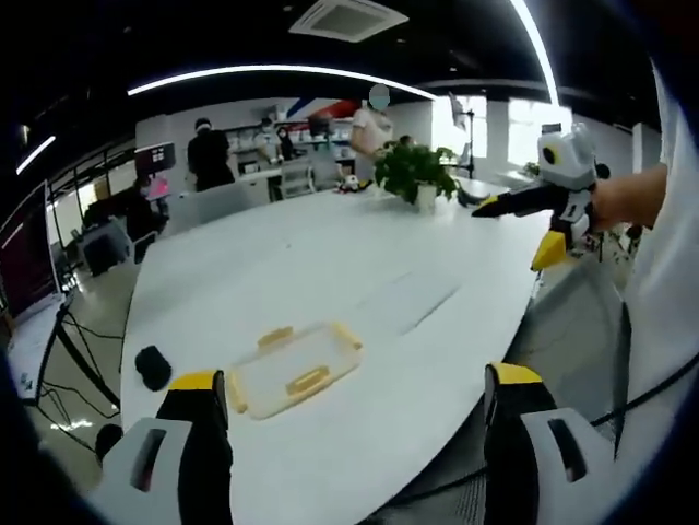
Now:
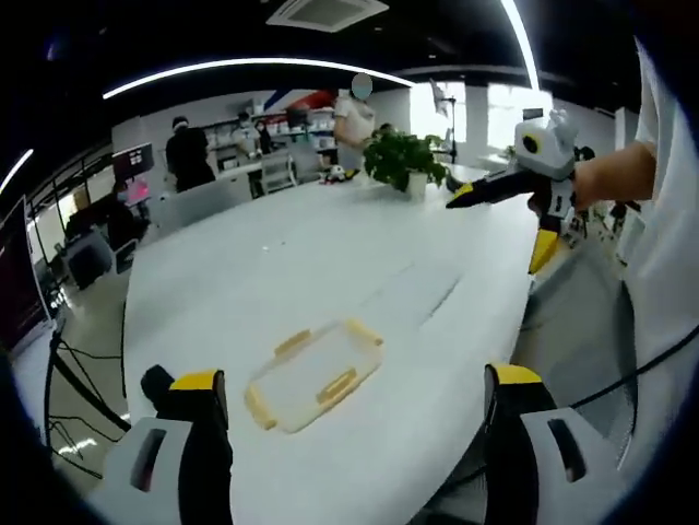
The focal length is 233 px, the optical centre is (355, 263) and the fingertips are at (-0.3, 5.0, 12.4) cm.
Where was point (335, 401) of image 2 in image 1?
[307, 395]
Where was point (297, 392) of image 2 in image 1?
[271, 382]
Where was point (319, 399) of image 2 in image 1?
[288, 390]
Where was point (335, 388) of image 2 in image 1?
[306, 382]
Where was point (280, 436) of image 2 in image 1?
[249, 421]
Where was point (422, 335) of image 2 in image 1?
[404, 343]
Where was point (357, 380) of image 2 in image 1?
[331, 377]
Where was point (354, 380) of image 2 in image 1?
[327, 377]
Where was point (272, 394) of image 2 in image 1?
[250, 382]
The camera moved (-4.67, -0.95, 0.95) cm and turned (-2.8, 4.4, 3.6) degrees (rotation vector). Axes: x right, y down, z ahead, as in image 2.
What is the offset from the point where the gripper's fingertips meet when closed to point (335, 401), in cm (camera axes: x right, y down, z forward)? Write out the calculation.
In image 1: (307, 395)
Lens distortion: too large to triangulate
Estimated depth: about 24.7 cm
Right of the camera: about -2.4 cm
Down from the camera: about 16.9 cm
From the fingertips = (right, down, depth) - fingertips = (-2.4, 16.9, 24.7) - (-0.3, 5.0, 12.4) = (-2.1, 11.9, 12.3) cm
Is that point where the fingertips would close? no
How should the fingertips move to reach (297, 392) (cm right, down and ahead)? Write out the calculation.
In image 1: (271, 382)
Lens distortion: too large to triangulate
Estimated depth: about 26.4 cm
Right of the camera: about -7.5 cm
Down from the camera: about 16.8 cm
From the fingertips = (right, down, depth) - fingertips = (-7.5, 16.8, 26.4) - (-0.3, 5.0, 12.4) = (-7.2, 11.8, 14.0) cm
Is that point where the fingertips would close? no
